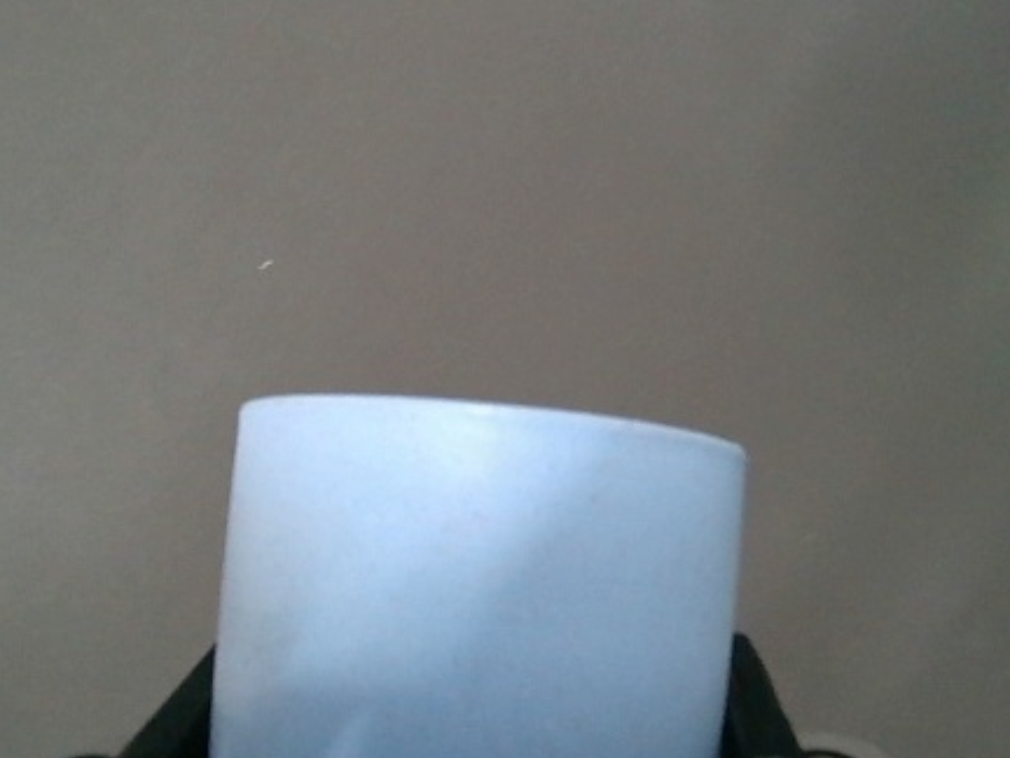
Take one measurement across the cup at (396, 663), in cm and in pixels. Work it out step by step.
Real span ~ 6.9 cm
Endpoints: (219, 649), (722, 691)
Span in pixels = sqrt((722 - 219)**2 + (691 - 649)**2) = 505 px
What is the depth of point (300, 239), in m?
0.49
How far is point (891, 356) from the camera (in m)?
0.52
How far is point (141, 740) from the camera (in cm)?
12.0
